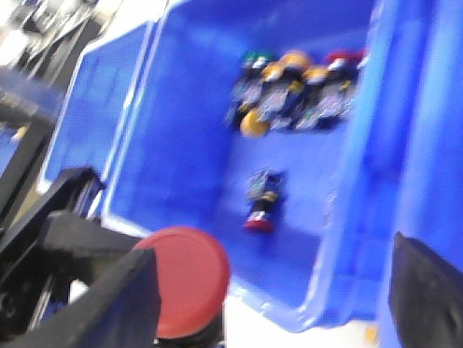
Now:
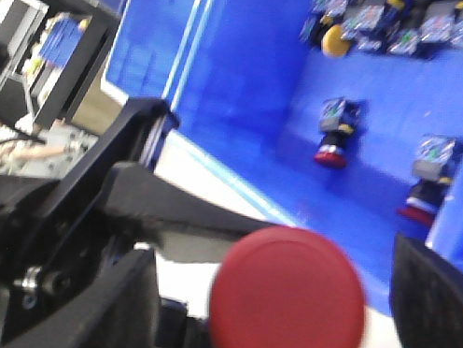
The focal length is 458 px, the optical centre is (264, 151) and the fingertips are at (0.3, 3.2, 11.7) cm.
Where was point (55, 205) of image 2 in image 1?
[2, 248]
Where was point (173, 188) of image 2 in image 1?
[97, 227]
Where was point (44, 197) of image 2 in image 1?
out of view
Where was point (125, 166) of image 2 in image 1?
[59, 214]
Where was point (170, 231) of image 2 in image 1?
[96, 259]
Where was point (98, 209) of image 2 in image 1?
[37, 247]
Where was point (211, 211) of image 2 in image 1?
[128, 240]
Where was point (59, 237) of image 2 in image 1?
[5, 270]
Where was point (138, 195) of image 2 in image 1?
[69, 233]
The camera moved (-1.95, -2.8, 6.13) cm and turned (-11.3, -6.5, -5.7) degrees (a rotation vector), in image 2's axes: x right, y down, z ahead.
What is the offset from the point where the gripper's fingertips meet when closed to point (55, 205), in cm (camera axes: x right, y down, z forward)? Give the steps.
In image 1: (2, 248)
Lens distortion: small
Corrected for the turn = (2, 248) rotated by (11.3, 6.5, 5.7) degrees = (67, 132)
Parallax in y = 132 - 205 = -73 px
Pixels from centre = 132 - 151 = -19 px
Depth = (focal length * move down - pixels from centre * move ahead) / parallax = (458 * (-2.8) - (-19) * 6.13) / (-73) = (-1282.4 - (-116.47)) / (-73) = -1165.93 / (-73) = 16.0 cm
Right of the camera = (x - centre x) * depth / focal length = (55 - 264) * 16.0 / 458 = -7.3 cm
Down from the camera = (y - centre y) * depth / focal length = (205 - 151) * 16.0 / 458 = 1.9 cm
Offset = (right, down, depth) - fingertips = (-7.3, 1.9, 16.0) - (0.3, 3.2, 11.7) = (-7.6, -1.3, 4.3) cm
Between the fingers? no
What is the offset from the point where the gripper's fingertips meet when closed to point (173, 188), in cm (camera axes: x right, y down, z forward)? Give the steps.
In image 1: (97, 227)
Lens distortion: small
Corrected for the turn = (97, 227) rotated by (11.3, 6.5, 5.7) degrees = (153, 121)
Parallax in y = 121 - 188 = -67 px
Pixels from centre = 121 - 151 = -30 px
Depth = (focal length * move down - pixels from centre * move ahead) / parallax = (458 * (-2.8) - (-30) * 6.13) / (-67) = (-1282.4 - (-183.9)) / (-67) = -1098.5 / (-67) = 16.4 cm
Right of the camera = (x - centre x) * depth / focal length = (173 - 264) * 16.4 / 458 = -3.3 cm
Down from the camera = (y - centre y) * depth / focal length = (188 - 151) * 16.4 / 458 = 1.3 cm
Offset = (right, down, depth) - fingertips = (-3.3, 1.3, 16.4) - (0.3, 3.2, 11.7) = (-3.6, -1.9, 4.7) cm
Between the fingers? no
